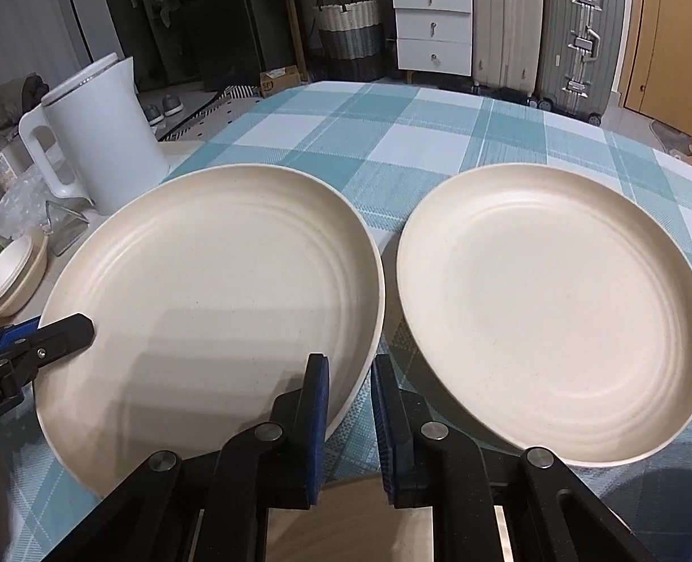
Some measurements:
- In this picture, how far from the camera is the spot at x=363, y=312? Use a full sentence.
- In camera coordinates, the spot at x=363, y=312 has a depth of 5.7 inches.
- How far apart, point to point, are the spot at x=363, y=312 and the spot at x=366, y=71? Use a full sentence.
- A straight line from the spot at x=363, y=312 to the spot at x=366, y=71 would be 76.4 inches long.
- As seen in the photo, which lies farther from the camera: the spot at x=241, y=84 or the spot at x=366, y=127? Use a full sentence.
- When the spot at x=241, y=84 and the spot at x=366, y=127 are compared by camera distance, the farther is the spot at x=241, y=84.
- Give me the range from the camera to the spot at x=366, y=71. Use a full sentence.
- The camera is separated from the spot at x=366, y=71 by 66.1 inches.
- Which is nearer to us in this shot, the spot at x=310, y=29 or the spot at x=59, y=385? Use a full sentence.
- Between the spot at x=310, y=29 and the spot at x=59, y=385, the one that comes first in depth is the spot at x=59, y=385.
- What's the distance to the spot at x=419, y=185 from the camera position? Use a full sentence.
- The distance between the lens and the spot at x=419, y=185 is 10.3 inches.
